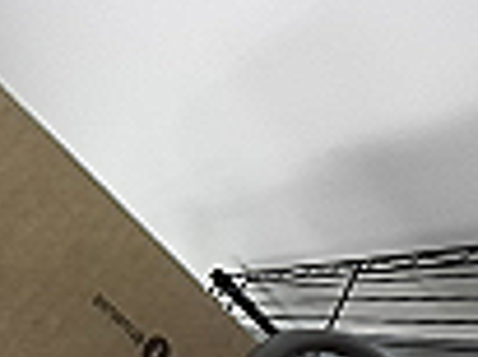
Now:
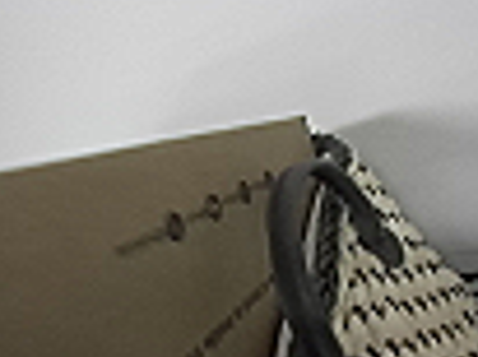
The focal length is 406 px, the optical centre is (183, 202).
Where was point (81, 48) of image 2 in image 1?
[193, 33]
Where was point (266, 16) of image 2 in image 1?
[388, 15]
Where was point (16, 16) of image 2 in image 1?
[132, 2]
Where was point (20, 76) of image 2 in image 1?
[123, 55]
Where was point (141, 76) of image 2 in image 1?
[249, 60]
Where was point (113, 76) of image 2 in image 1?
[221, 59]
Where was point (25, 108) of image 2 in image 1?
[120, 85]
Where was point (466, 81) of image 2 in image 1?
out of view
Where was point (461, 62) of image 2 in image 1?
out of view
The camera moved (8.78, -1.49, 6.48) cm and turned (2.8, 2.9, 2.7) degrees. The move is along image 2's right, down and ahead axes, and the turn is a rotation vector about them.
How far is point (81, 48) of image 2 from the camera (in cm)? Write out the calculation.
Same point in image 1: (193, 33)
Lens distortion: small
Corrected for the turn = (193, 33) rotated by (-2.8, -2.9, -2.7) degrees = (165, 56)
Shift in x = 165 - 81 = 84 px
Pixels from centre = 165 - 183 = -18 px
Depth = (focal length · move right - pixels from centre · move ahead) / shift = (406 · 8.78 - (-18) · 6.48) / 84 = (3564.68 - (-116.64)) / 84 = 3681.32 / 84 = 43.8 cm
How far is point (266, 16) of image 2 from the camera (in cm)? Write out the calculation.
Same point in image 1: (388, 15)
Lens distortion: small
Corrected for the turn = (388, 15) rotated by (-2.8, -2.9, -2.7) degrees = (351, 34)
Shift in x = 351 - 266 = 85 px
Pixels from centre = 351 - 183 = 168 px
Depth = (focal length · move right - pixels from centre · move ahead) / shift = (406 · 8.78 - 168 · 6.48) / 85 = (3564.68 - 1088.64) / 85 = 2476.04 / 85 = 29.1 cm
